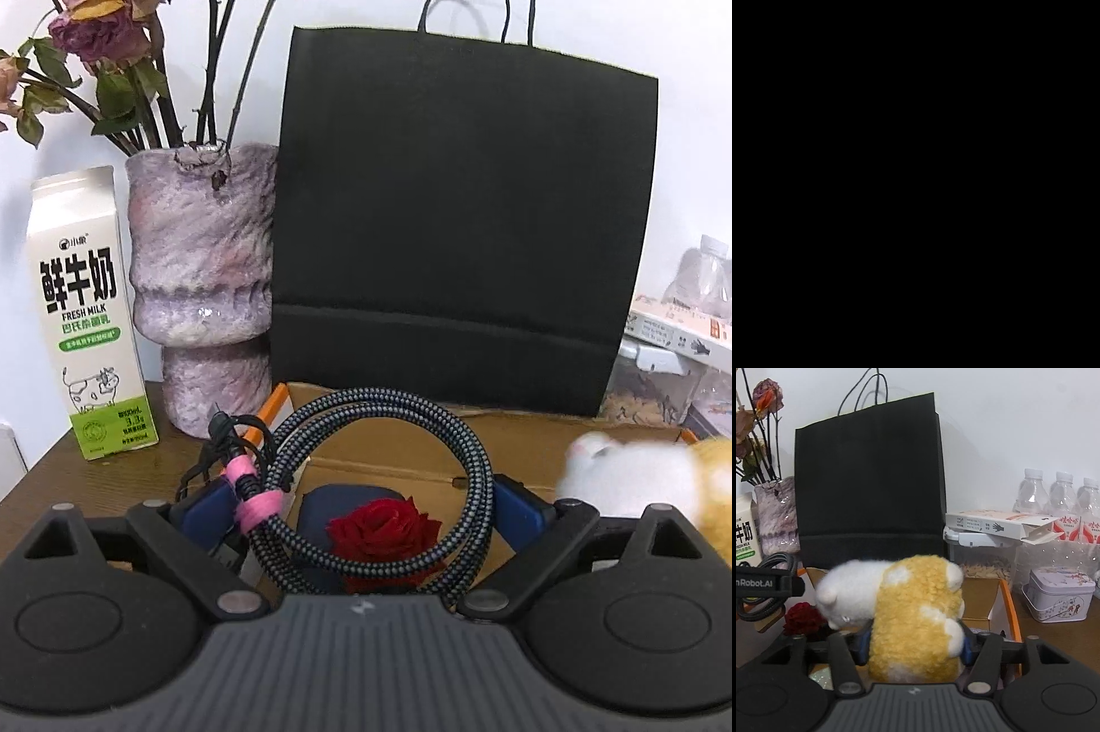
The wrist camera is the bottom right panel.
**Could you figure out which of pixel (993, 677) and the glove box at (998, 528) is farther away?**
glove box at (998, 528)

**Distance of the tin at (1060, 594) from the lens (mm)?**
262

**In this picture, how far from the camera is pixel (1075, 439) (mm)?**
300

